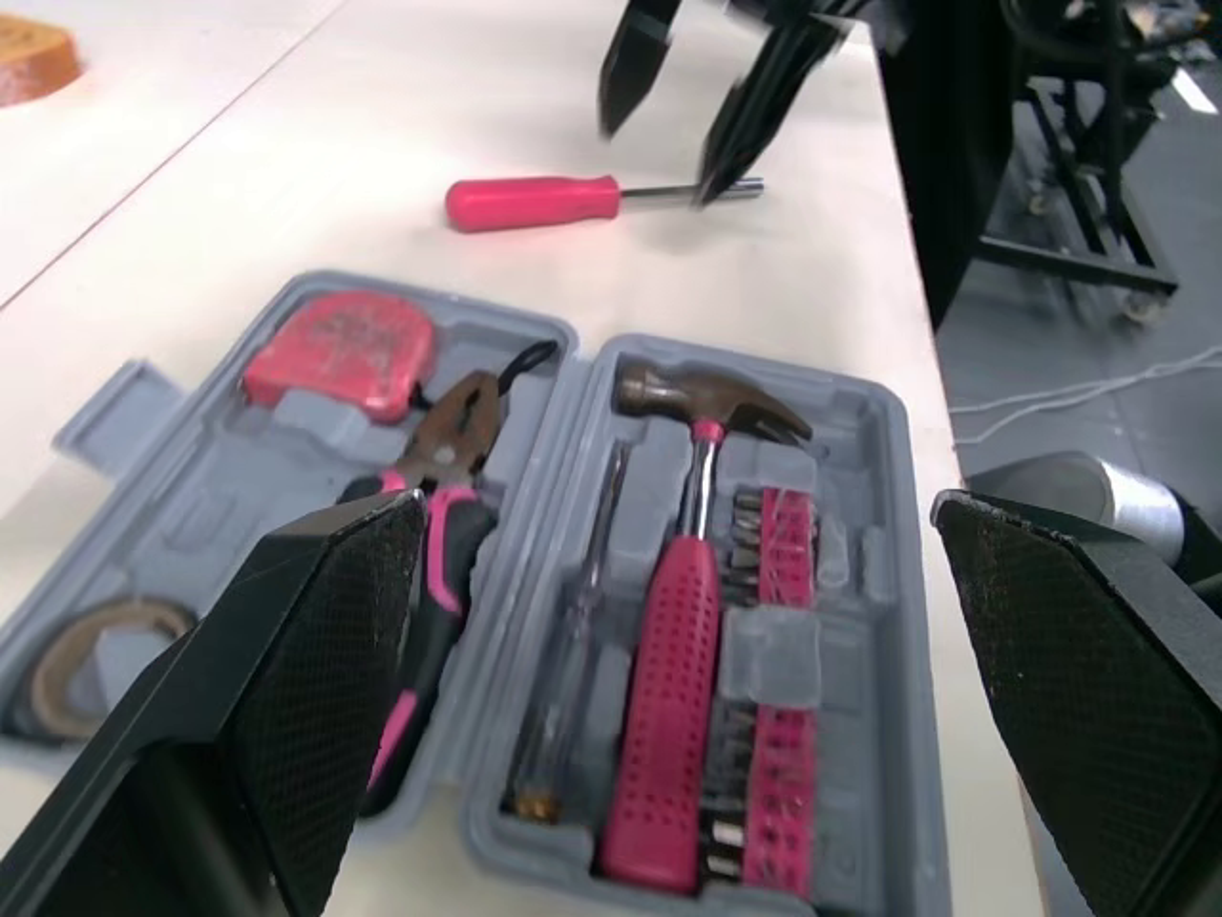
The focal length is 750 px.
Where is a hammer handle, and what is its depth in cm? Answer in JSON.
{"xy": [652, 839], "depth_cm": 18.0}
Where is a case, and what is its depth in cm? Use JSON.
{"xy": [214, 469], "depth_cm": 24.6}
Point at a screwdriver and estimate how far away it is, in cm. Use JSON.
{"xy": [482, 205], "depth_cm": 35.5}
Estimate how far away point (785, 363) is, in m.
0.30
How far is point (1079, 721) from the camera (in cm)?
7.2
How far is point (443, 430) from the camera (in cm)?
26.0
